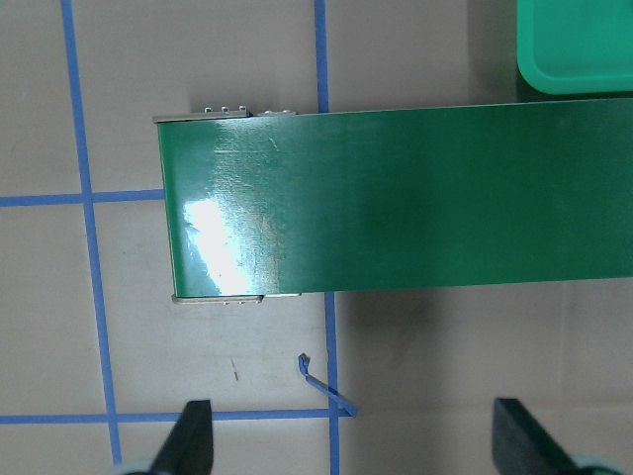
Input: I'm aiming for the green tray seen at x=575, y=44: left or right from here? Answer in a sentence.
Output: Relative to my fingers, the green tray seen at x=575, y=44 is on my right.
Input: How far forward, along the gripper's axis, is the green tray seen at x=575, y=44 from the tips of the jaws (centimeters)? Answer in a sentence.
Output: Along where the gripper points, the separation between its tips and the green tray seen at x=575, y=44 is 29.0cm.
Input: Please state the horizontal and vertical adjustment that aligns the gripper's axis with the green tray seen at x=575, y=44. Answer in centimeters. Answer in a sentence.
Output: It's 22.8cm to the right and 21.2cm up in the gripper's frame.
